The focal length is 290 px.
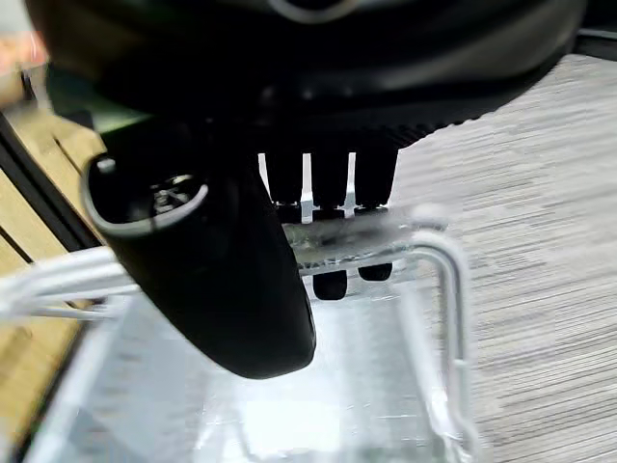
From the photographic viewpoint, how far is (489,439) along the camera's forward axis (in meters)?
0.506

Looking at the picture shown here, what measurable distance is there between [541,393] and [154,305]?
28.88 inches

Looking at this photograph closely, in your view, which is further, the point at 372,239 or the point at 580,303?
the point at 580,303

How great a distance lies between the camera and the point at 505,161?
4.022 feet

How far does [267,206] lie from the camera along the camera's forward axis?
66mm

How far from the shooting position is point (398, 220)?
0.325 feet

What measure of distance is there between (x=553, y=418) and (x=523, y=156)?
109.3 cm

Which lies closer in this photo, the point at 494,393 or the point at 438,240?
the point at 438,240

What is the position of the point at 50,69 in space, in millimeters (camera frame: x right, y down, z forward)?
(-42, -28, 47)

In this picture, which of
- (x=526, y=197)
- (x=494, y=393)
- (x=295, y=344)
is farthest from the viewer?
(x=526, y=197)

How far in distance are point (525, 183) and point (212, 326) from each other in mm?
1328

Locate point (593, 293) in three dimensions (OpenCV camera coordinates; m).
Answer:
(0.686, 0.127, 0.696)

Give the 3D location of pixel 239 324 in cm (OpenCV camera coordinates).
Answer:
(-1.7, 2.0, 7.0)

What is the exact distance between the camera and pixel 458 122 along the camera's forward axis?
0.064 metres

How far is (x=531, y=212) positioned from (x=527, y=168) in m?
0.322

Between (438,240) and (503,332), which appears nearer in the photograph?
(438,240)

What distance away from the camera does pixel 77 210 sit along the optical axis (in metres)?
0.834

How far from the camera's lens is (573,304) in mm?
684

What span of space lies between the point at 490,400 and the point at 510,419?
39 mm

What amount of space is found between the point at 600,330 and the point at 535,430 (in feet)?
0.978

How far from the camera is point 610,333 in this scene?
616mm

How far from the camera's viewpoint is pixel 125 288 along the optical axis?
0.407 ft

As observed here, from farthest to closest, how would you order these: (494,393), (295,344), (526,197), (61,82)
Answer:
(526,197), (494,393), (295,344), (61,82)
